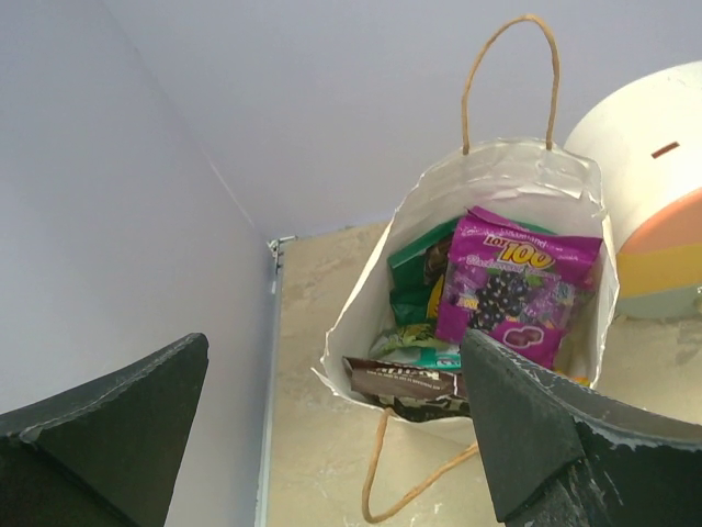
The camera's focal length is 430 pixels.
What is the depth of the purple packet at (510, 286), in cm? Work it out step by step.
Actual size: about 14.4 cm
Edge pixels: (445, 270), (582, 305)
Size in the image = sqrt((582 - 445)^2 + (305 - 270)^2) = 141 px
Depth = focal length * actual size / size in the image = 430 * 14.4 / 141 = 43.9 cm
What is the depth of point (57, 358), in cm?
34.9
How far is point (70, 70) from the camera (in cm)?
42.5
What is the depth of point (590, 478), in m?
0.069
